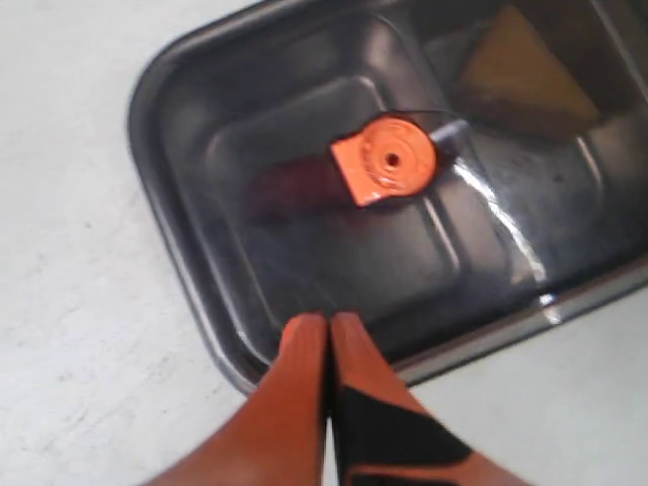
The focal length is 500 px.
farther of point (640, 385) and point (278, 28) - Point (640, 385).
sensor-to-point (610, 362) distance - 254 millimetres.
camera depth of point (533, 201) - 262 millimetres.
